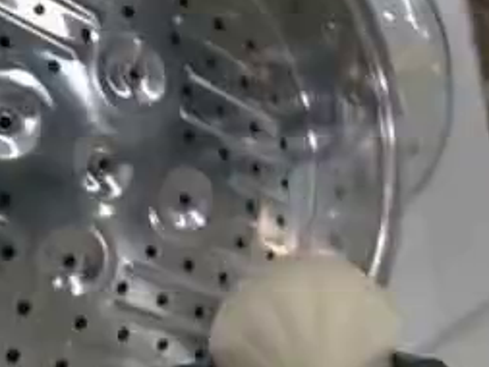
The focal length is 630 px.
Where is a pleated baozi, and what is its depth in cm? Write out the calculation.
Position in the image: (302, 340)
Opposite edges: (211, 341), (397, 341)
Apparent size = 397 - 211 = 186 px
Actual size: about 6.0 cm
Distance from the camera = focal length * actual size / apparent size = 630 * 6.0 / 186 = 20.3 cm
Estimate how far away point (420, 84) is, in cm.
68.5
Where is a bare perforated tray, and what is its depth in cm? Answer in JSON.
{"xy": [43, 151], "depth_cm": 30.5}
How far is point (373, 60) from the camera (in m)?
0.34
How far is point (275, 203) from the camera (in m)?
0.39
